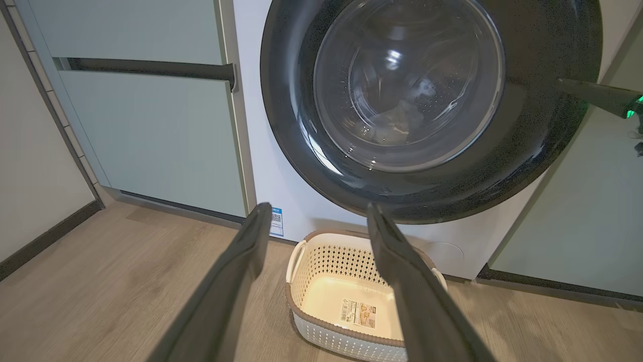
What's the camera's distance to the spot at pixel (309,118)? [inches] Approx. 19.6 inches.
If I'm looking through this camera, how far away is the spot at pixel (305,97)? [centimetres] Approx. 48.1 centimetres.
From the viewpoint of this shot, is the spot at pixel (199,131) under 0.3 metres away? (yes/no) No.
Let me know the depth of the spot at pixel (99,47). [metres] Approx. 0.535 metres.
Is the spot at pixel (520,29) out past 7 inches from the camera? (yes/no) Yes.
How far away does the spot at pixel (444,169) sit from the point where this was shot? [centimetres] Approx. 45.3 centimetres.
